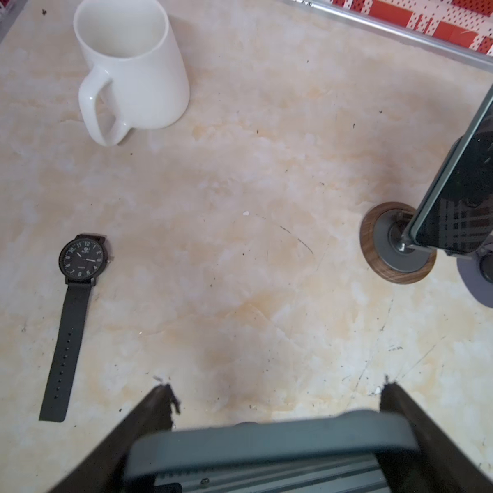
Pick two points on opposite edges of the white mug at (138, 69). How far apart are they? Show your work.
Real size ≈ 8.7 cm
Edges: (89, 73), (184, 66)
Size in pixels = √((184 − 89)² + (73 − 66)²) = 95 px
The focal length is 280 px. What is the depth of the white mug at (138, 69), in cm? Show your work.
Distance = focal length × real size ÷ size in pixels = 280 × 8.7 ÷ 95 = 25.6 cm
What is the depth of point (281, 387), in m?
0.271
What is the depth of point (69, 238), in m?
0.277
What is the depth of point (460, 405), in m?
0.291
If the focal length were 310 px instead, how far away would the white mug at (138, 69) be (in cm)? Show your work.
Distance = focal length × real size ÷ size in pixels = 310 × 8.7 ÷ 95 = 28.4 cm
